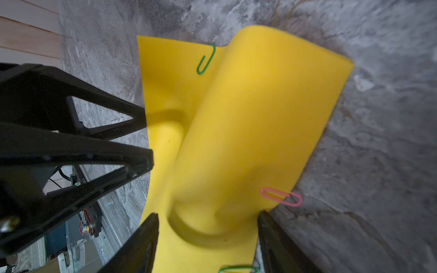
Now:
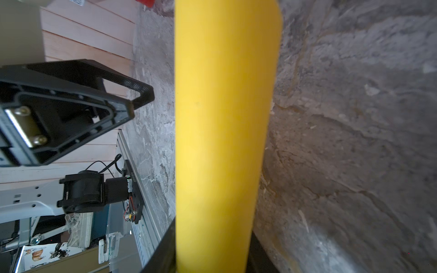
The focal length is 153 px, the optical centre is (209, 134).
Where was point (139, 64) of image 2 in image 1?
[71, 41]
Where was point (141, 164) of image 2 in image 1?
[92, 169]
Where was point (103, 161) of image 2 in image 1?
hidden
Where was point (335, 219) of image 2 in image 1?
[316, 242]
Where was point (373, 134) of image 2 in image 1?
[363, 142]
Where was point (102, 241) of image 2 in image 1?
[61, 255]
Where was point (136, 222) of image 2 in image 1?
[96, 235]
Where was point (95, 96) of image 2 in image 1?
moved
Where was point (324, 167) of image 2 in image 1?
[303, 182]
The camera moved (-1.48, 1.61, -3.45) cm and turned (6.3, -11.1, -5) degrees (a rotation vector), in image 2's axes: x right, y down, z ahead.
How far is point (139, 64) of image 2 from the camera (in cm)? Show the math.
In image 1: (71, 41)
Lens distortion: small, but non-square pixels can throw off triangulation
Estimated depth: about 43.8 cm
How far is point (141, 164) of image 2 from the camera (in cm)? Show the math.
In image 1: (92, 169)
Lens distortion: small
With the camera's turn undone = (92, 169) rotated by (-6.3, 11.1, 5) degrees = (128, 174)
Shift in x = 128 - 141 = -13 px
Pixels from centre = 128 - 209 = -81 px
Depth = (focal length * move right - pixels from centre * move ahead) / shift = (153 * (-1.48) - (-81) * (-3.45)) / (-13) = (-226.44 - 279.45) / (-13) = -505.89 / (-13) = 38.9 cm
